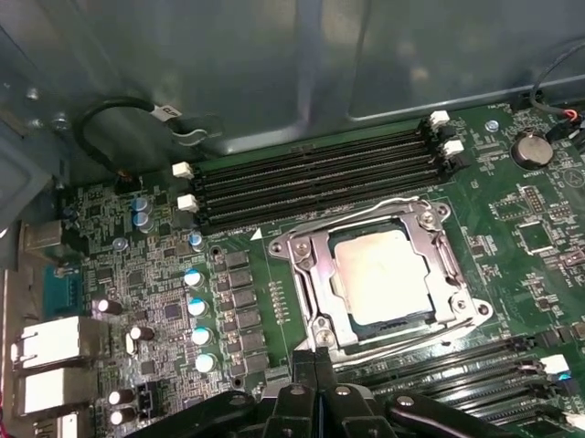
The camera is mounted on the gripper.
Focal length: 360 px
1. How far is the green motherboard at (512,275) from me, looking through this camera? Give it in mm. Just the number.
189
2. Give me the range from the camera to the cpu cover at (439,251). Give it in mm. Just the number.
188
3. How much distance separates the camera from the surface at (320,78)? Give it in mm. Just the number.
178
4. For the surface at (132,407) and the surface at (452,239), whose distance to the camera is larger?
surface at (452,239)
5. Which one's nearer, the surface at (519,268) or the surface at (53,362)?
surface at (53,362)
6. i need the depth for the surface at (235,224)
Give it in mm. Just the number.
196
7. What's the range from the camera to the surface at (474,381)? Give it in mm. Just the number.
167
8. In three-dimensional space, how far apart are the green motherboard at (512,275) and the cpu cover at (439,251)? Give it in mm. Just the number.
41
